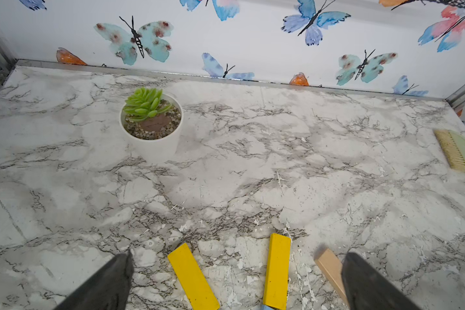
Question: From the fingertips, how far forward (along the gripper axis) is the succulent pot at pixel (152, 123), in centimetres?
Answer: Approximately 23.5 cm.

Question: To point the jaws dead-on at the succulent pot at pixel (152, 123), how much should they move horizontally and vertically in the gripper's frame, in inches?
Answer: 4.7 in left, 1.5 in down.

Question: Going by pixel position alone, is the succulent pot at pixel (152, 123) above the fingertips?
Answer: Yes.

